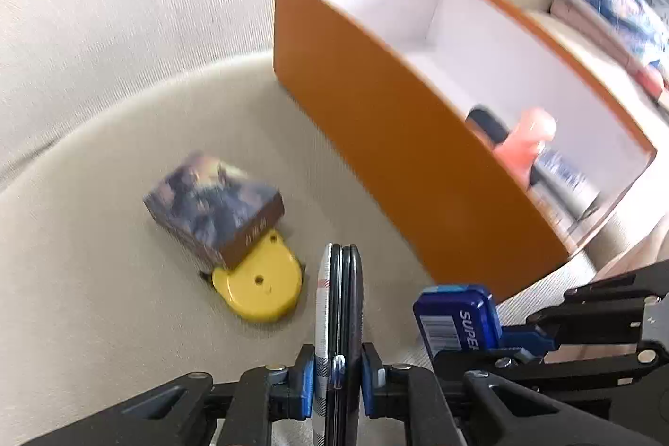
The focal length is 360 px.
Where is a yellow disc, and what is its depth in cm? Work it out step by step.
Pixel: (264, 284)
Edges: (229, 305), (296, 260)
Apparent span = sqrt((296 - 229)^2 + (305 - 260)^2) = 81 px
Actual span: about 5.4 cm
Distance = focal length * actual span / apparent span = 360 * 5.4 / 81 = 24.0 cm
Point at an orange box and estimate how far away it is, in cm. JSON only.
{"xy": [388, 53], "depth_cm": 18.2}
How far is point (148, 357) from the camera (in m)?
0.20
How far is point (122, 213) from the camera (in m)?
0.25
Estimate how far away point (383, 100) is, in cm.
21.1
